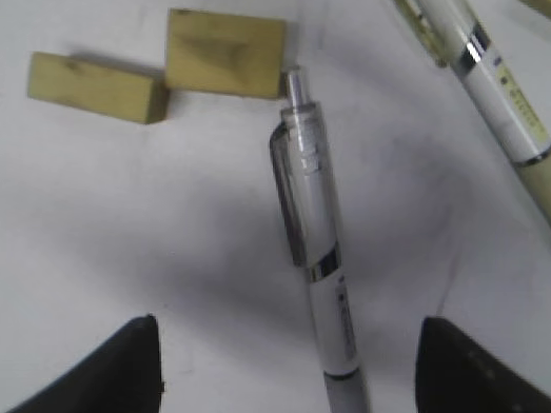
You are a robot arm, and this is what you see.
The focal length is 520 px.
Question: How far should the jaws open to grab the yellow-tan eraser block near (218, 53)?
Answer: Roughly 19 millimeters

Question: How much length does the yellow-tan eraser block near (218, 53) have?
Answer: Roughly 30 millimeters

